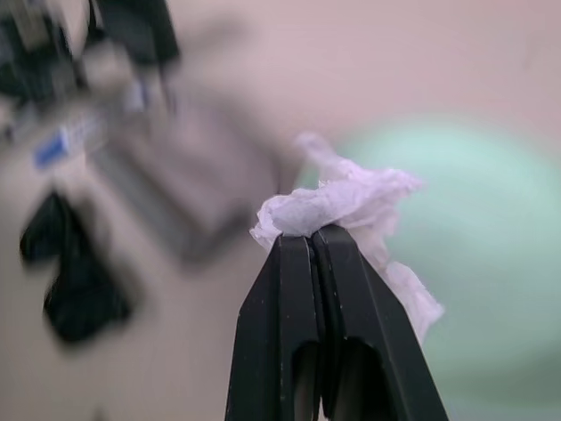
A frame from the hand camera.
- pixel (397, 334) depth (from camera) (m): 0.06
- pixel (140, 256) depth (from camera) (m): 0.25
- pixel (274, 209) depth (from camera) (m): 0.09
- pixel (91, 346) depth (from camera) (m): 0.21
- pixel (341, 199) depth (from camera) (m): 0.10
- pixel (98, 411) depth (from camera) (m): 0.19
